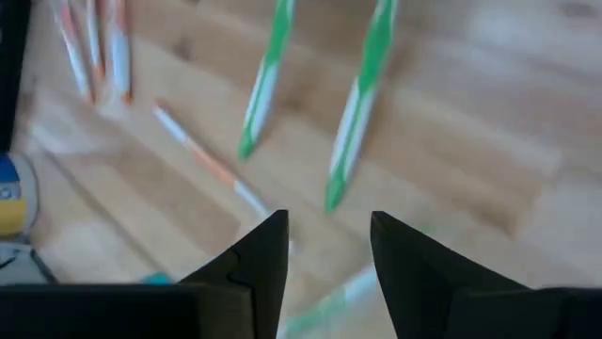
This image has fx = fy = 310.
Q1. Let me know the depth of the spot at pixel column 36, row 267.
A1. 0.409 m

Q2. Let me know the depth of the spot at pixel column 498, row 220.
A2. 0.153 m

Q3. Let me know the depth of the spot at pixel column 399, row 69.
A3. 0.172 m

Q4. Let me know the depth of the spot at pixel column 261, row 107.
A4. 0.218 m

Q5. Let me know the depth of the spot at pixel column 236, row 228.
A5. 0.236 m

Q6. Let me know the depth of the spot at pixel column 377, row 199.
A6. 0.182 m

